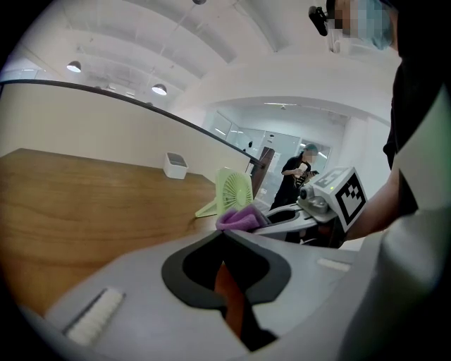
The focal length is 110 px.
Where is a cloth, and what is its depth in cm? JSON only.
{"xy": [239, 217], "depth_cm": 16.1}
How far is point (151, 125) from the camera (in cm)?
39.1
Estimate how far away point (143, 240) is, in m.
0.137
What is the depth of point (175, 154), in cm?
51.4
